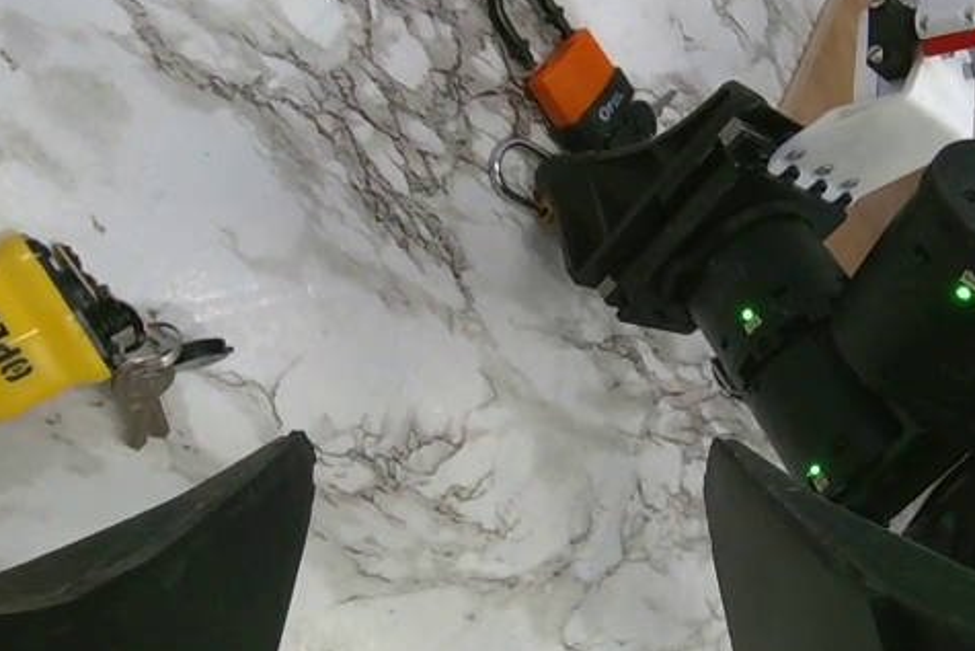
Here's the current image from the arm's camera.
Find: distance between gripper tips and the padlock seen at (575, 85).

26.7 centimeters

